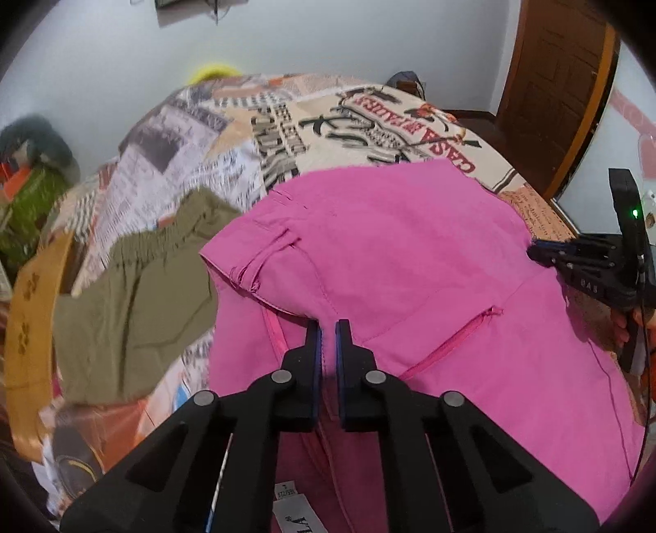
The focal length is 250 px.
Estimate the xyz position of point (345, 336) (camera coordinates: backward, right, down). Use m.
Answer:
(-0.099, 0.007, 0.029)

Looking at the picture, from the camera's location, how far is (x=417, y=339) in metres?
0.119

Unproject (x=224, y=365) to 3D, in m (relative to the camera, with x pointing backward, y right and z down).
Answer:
(-0.118, -0.055, 0.054)

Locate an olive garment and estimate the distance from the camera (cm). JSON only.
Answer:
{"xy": [135, 294], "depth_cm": 22.5}

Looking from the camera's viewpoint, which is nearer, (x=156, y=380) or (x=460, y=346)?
(x=460, y=346)

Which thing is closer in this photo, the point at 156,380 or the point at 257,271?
the point at 257,271

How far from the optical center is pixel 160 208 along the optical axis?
313 millimetres

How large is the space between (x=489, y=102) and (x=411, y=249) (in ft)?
7.871

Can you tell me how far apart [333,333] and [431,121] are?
0.390 metres

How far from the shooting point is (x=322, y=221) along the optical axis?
0.547ft

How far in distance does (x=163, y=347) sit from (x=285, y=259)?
0.170m

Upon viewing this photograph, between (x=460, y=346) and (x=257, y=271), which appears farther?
(x=257, y=271)

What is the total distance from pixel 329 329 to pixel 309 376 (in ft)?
0.149

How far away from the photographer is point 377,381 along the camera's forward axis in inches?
2.81

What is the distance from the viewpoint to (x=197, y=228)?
26.1 cm

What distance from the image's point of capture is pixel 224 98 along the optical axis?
0.375 m

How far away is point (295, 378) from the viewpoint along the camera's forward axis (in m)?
0.074

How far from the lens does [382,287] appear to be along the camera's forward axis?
0.138 m
